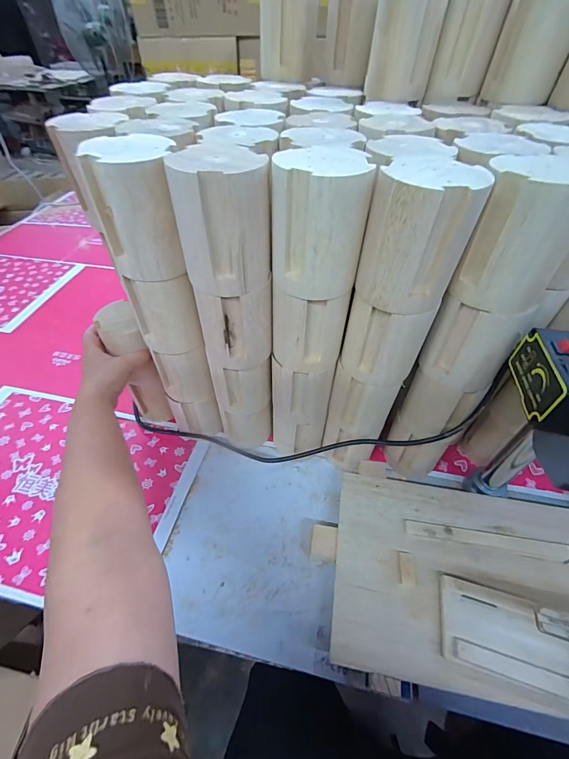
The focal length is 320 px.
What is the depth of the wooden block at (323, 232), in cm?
27.6
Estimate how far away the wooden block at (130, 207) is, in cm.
29.3
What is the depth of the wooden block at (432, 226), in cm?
26.5
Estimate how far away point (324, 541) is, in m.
0.403
